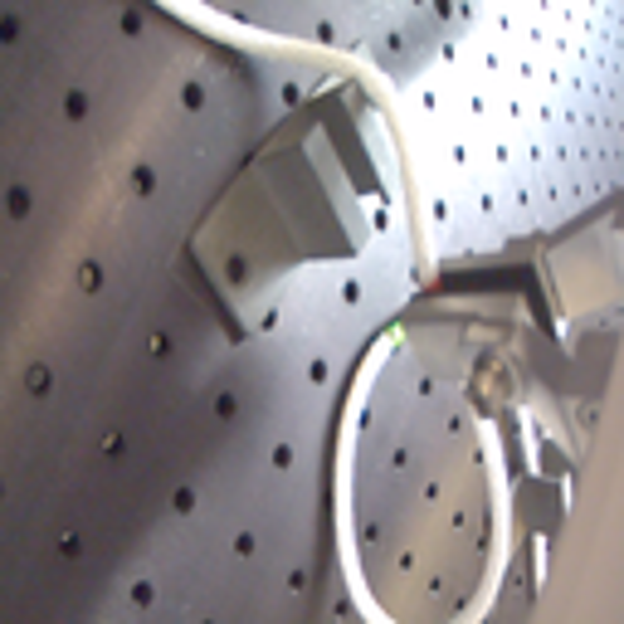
Operator: is the camera less than 10 cm away from the spot at column 363, row 592
Write 1 for yes and 0 for no.
Robot: 0
Operator: what depth is the spot at column 187, row 602 at
Give it in centimeters.
Robot: ~14.3 cm
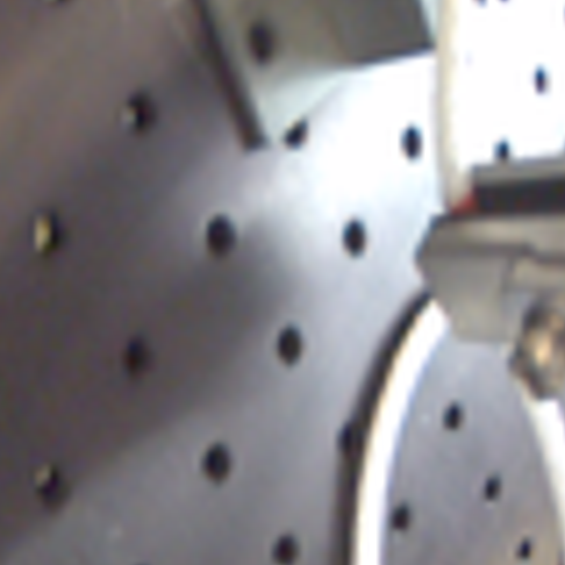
Operator: is the camera less than 30 cm away from the spot at column 139, row 547
Write 1 for yes and 0 for no.
Robot: 1
Operator: what depth is the spot at column 382, row 67 at
Give it in centimeters.
Robot: ~16.9 cm
